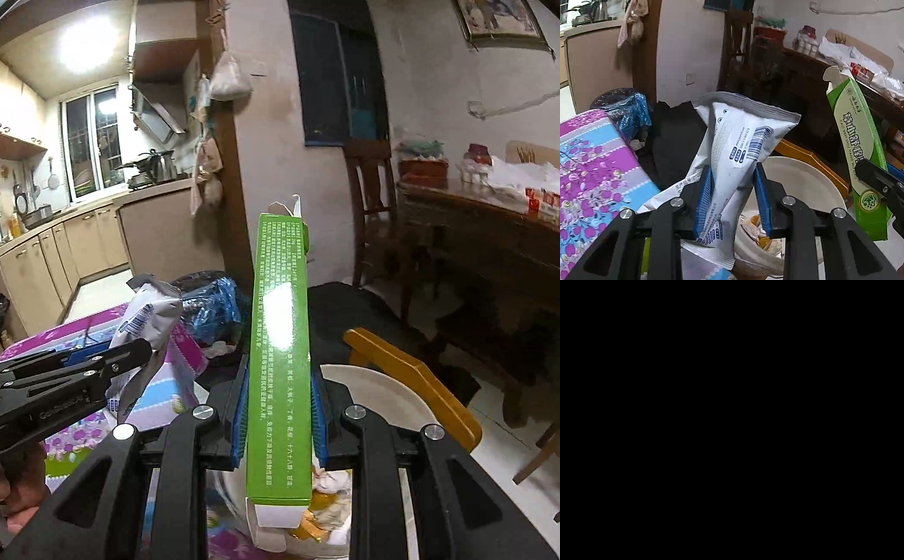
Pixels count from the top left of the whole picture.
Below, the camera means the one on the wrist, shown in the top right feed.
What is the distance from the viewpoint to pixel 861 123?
0.12m

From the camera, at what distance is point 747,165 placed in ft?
0.35

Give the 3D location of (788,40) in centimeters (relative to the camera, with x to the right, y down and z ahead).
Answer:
(61.5, -106.8, 153.8)

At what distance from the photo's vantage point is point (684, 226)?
66mm

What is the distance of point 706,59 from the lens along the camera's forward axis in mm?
1272

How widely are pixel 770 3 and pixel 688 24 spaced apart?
113.8 cm

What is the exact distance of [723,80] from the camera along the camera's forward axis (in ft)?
4.92

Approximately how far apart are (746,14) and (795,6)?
0.61 metres

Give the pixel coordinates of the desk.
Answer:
(573, 167)

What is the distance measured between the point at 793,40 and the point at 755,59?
19.52 inches

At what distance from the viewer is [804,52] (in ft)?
3.67

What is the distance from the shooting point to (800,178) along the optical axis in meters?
0.38

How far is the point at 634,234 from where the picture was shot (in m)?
0.06

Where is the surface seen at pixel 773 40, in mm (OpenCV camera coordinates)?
(413, -961, 1423)

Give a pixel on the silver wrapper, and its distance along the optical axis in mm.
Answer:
(743, 140), 115 mm

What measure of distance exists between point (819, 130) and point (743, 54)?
1.01m

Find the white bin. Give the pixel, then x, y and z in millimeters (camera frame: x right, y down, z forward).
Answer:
(809, 182), at (185, 102, 369)

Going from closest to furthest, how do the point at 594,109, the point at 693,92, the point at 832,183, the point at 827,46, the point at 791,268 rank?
the point at 791,268
the point at 832,183
the point at 594,109
the point at 827,46
the point at 693,92

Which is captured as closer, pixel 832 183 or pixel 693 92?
pixel 832 183

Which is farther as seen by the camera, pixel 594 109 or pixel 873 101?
pixel 873 101
